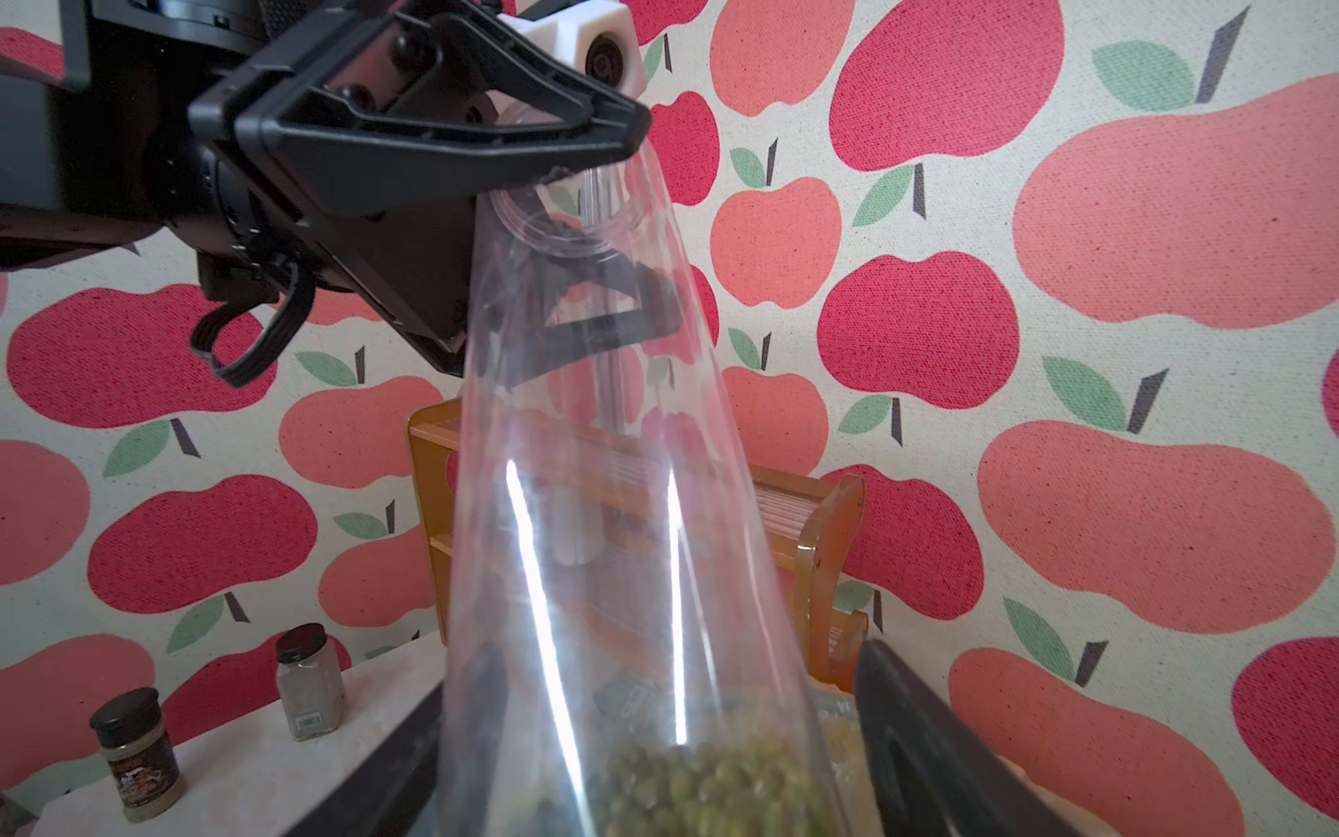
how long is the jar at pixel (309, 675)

11.4cm end to end.

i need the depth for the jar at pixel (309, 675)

Its depth is about 49.8cm.

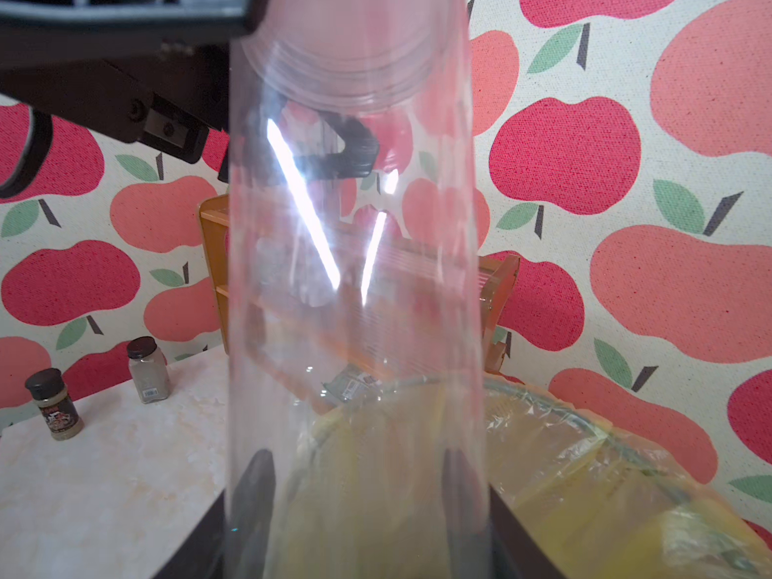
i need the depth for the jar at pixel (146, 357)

Its depth is about 55.7cm.

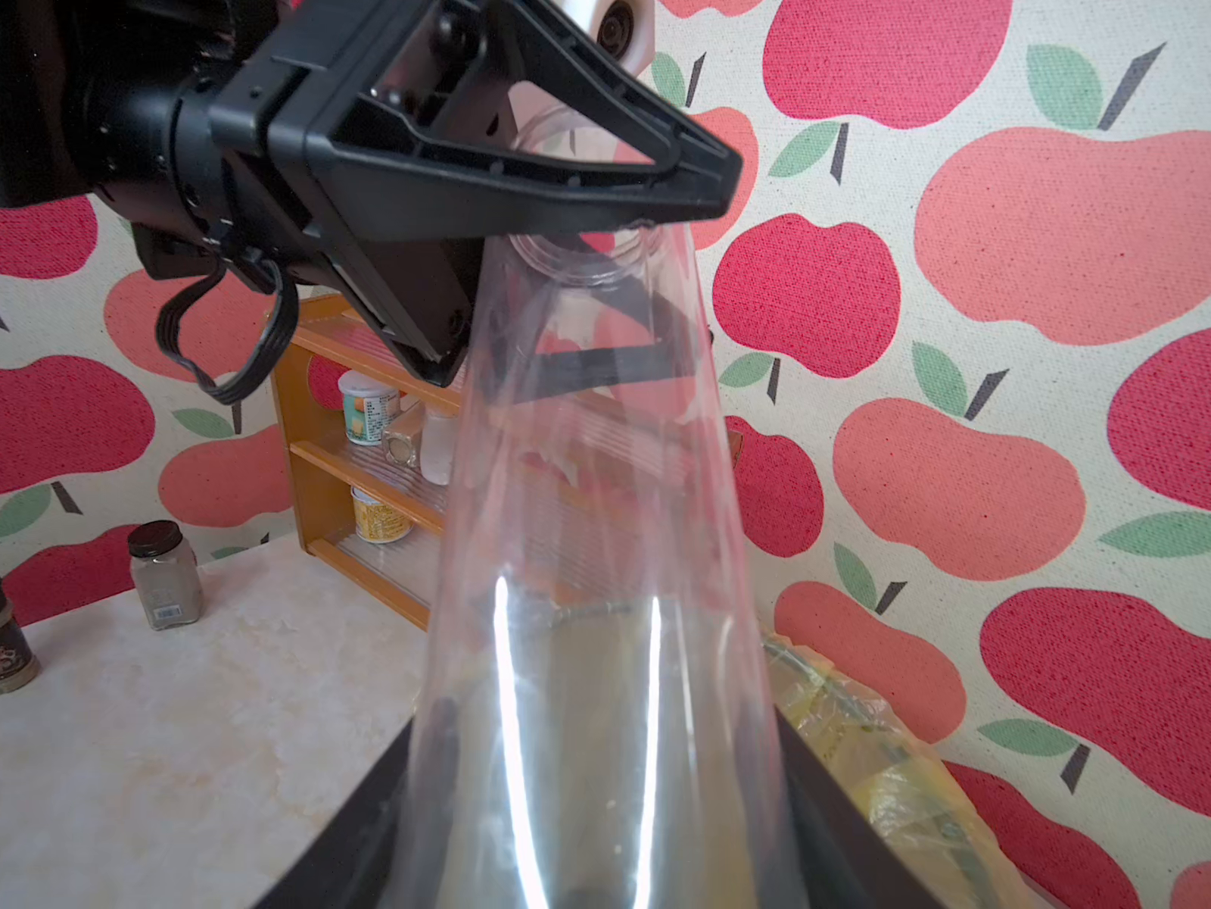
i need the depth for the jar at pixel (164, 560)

Its depth is about 52.3cm.

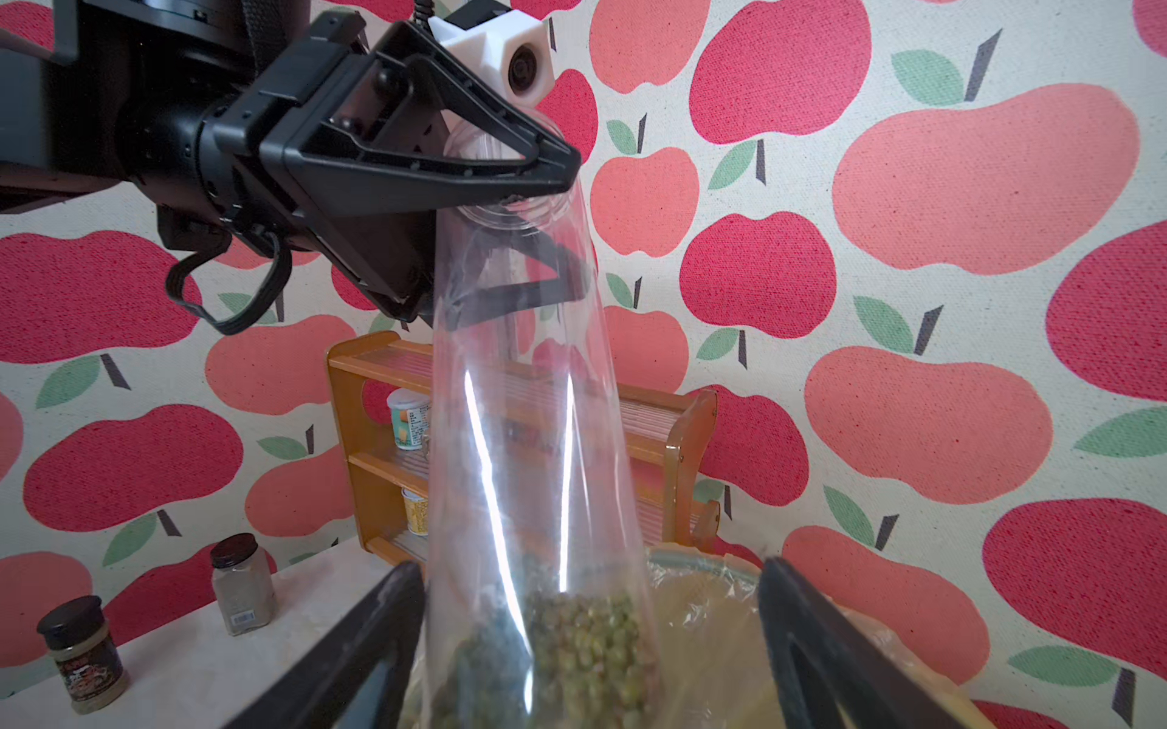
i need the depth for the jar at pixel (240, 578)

Its depth is about 49.1cm.

